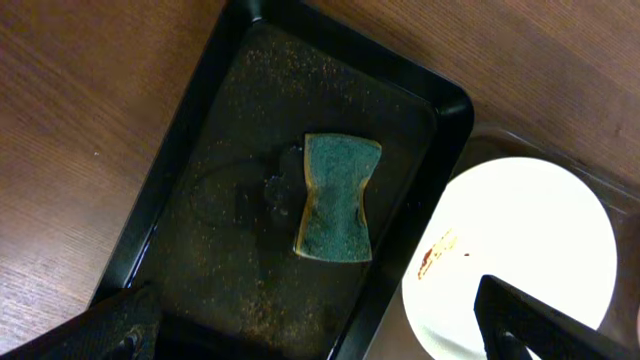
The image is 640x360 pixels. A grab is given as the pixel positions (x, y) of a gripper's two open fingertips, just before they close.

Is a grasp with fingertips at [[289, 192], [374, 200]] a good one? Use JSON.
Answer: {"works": true}

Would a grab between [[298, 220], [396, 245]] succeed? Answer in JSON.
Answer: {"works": false, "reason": "blocked"}

